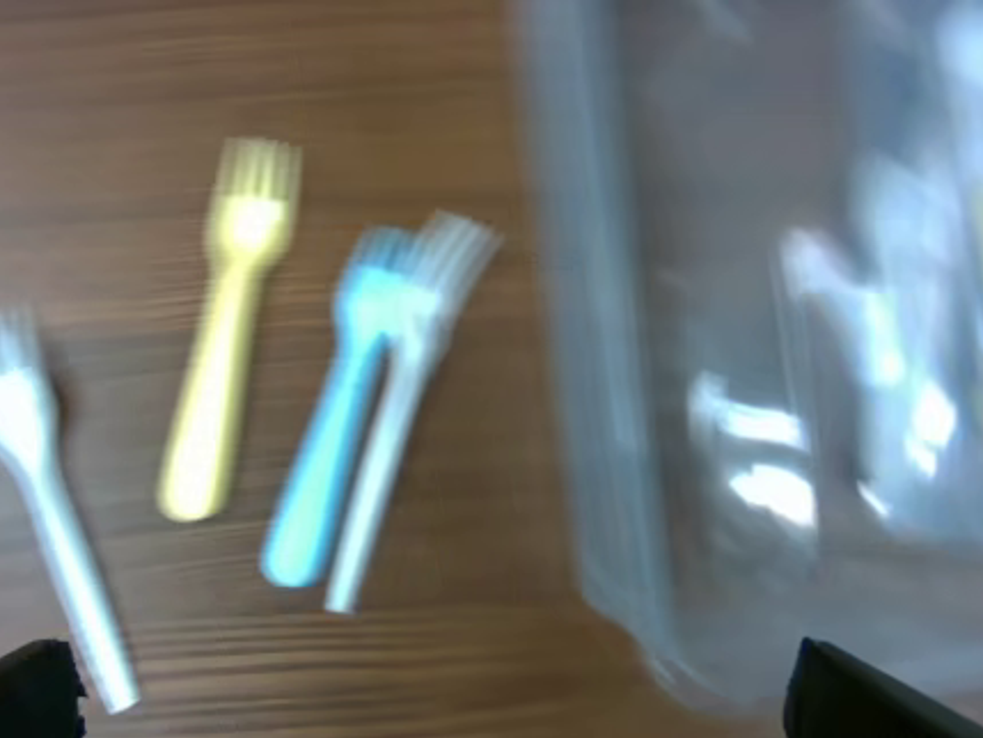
If the white plastic fork at (459, 244) were pushed directly away from the yellow plastic fork at (255, 202), would it move to the right or left in the image?
(a) right
(b) left
Answer: (a)
Measuring distance in pixels from the image's bottom edge, which of the blue fork at (301, 537) or the yellow plastic fork at (255, 202) is closer?
(a) the yellow plastic fork
(b) the blue fork
Answer: (b)
With the camera's rightward direction counted as positive, is the sideways correction the gripper needs to line up with the blue fork at (301, 537) positive or negative?
(a) positive
(b) negative
Answer: (b)
Sweeping a vertical line from the image's left edge toward its right, would it reach the yellow plastic fork at (255, 202) before the white plastic fork at (459, 244)?
(a) yes
(b) no
Answer: (a)
